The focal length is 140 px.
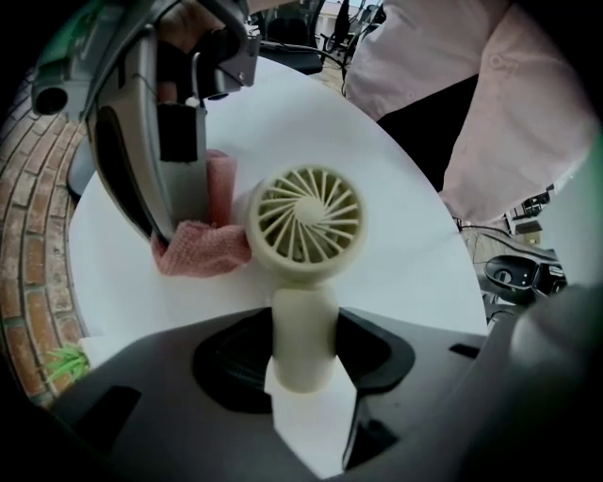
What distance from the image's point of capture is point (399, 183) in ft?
0.432

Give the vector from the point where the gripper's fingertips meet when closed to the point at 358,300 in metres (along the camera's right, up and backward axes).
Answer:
(0.041, 0.000, -0.003)

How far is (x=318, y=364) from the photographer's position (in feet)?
0.232

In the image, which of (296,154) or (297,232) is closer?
(297,232)

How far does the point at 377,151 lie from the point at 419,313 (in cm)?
18.6

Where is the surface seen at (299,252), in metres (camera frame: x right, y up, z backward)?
(-0.002, -0.007, -0.075)

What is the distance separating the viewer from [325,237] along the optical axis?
0.245 ft

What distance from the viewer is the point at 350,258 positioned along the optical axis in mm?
74

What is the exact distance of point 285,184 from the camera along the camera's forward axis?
0.077 metres

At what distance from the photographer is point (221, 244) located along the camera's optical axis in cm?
7.3

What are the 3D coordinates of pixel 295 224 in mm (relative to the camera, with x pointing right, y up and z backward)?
(-4, 8, -75)

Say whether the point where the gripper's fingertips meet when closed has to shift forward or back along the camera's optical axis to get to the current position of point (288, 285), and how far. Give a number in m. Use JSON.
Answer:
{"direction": "back", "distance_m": 0.026}

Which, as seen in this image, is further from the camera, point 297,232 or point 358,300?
point 358,300

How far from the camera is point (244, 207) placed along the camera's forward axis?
11.5cm

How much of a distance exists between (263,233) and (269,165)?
8.4cm

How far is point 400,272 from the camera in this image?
119 mm

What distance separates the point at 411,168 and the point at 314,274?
176 mm

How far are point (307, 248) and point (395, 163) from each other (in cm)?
15.2

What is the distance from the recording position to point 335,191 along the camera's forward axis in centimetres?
7.9

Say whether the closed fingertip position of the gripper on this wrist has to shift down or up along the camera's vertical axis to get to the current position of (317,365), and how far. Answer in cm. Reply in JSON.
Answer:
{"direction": "down", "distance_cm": 2.6}

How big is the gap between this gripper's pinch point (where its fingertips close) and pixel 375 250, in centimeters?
7.3

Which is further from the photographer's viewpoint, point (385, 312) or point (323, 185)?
point (385, 312)

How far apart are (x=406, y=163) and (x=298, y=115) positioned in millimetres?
141

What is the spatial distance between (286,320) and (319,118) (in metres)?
0.200

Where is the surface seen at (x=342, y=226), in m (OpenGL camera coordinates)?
(0.022, 0.007, -0.077)
